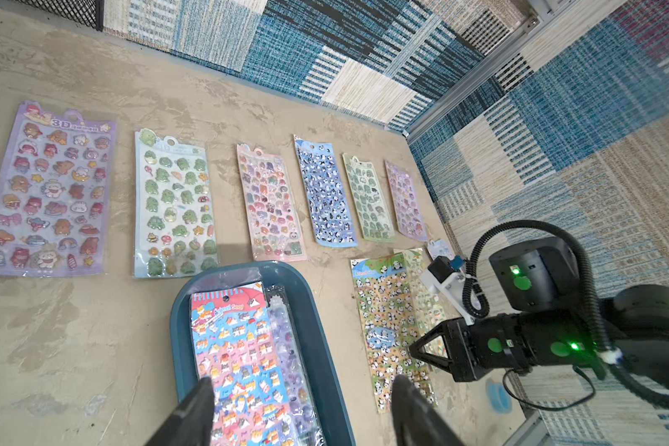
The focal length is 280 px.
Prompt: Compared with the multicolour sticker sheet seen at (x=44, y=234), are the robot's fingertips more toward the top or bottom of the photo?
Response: The robot's fingertips are nearer the bottom of the photo than the multicolour sticker sheet seen at (x=44, y=234).

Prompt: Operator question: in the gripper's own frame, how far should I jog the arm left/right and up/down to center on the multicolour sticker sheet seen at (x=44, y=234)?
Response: The alignment correction needed for the multicolour sticker sheet seen at (x=44, y=234) in the gripper's frame is 26.3 cm left and 4.5 cm down.

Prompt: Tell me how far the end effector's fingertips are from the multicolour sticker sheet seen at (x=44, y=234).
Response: About 32.6 cm from the multicolour sticker sheet seen at (x=44, y=234).

